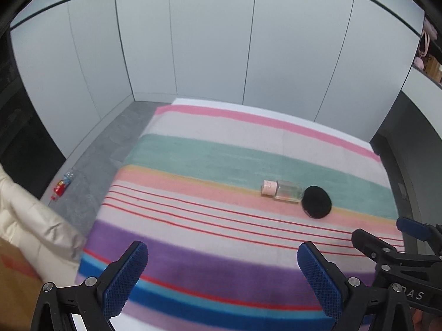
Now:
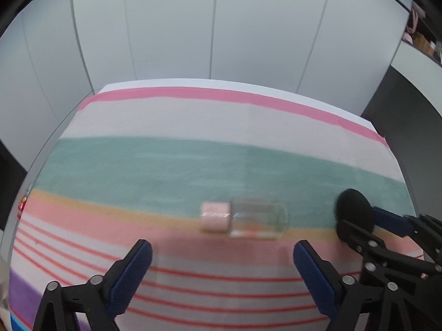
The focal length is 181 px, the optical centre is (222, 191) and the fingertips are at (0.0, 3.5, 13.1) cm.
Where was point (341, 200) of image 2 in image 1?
[335, 191]
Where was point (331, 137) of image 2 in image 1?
[334, 154]
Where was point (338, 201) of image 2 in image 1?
[333, 191]
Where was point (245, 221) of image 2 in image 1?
[283, 192]
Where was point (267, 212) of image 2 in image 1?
[293, 189]
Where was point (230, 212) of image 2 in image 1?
[277, 186]
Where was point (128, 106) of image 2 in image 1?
[203, 121]
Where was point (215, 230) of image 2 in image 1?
[269, 194]
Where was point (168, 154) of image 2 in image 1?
[238, 155]
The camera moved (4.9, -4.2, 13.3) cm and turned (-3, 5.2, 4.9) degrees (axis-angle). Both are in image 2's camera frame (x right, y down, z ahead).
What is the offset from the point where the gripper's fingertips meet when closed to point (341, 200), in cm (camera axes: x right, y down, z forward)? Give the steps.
Same point in image 1: (335, 191)
Lens distortion: too large to triangulate
Depth: about 14.6 cm
Right of the camera: about 11.4 cm
Down from the camera: about 0.9 cm
Offset = (right, down, depth) - fingertips = (11.4, 0.9, 14.6) - (0.0, 3.5, 13.1) = (11.4, -2.6, 1.5) cm
If I closed now, would that point be between the fingertips? no
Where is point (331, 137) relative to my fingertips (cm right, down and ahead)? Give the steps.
Same point in image 1: (334, 154)
Lens distortion: too large to triangulate
Depth: about 21.2 cm
Right of the camera: about 15.4 cm
Down from the camera: about -7.7 cm
Offset = (right, down, depth) - fingertips = (15.4, -7.7, 21.2) - (0.0, 3.5, 13.1) = (15.4, -11.2, 8.1) cm
If I closed now, would that point be between the fingertips? no
